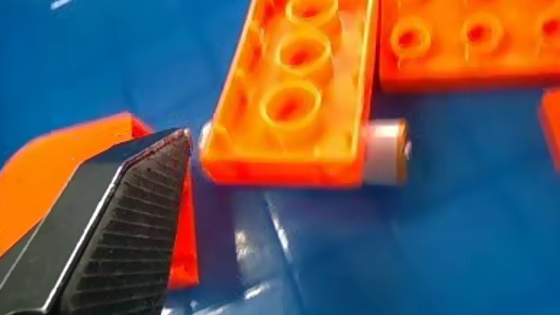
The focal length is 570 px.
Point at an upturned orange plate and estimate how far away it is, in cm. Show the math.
Position in the image: (290, 77)
Edges: (231, 64), (373, 73)
Size in pixels = √((373 - 231)² + (73 - 64)²) = 142 px
Actual size ≈ 3.3 cm
Distance = focal length × actual size / size in pixels = 570 × 3.3 / 142 = 13.2 cm
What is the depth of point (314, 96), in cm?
12.6
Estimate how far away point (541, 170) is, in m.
0.127
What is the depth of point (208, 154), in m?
0.125
